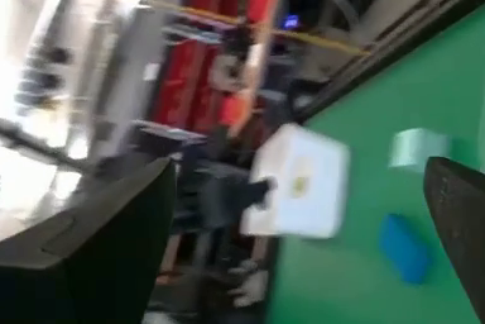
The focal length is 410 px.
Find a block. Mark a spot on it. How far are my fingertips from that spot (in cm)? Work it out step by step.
Where the fingertips would meet: at (298, 172), depth: about 10.9 cm
Block: at (404, 248), depth: about 32.6 cm
Forward = object depth - fingertip depth = 32.6 - 10.9 = 21.7 cm
Right of the fingertips: about 10.7 cm
Down from the fingertips: about 9.9 cm
Straight-line distance = sqrt(forward^2 + right^2 + down^2) = sqrt(21.7^2 + 10.7^2 + 9.9^2) = 26.1 cm
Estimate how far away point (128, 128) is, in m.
4.30
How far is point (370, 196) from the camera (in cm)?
43.7
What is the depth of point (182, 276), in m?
0.71
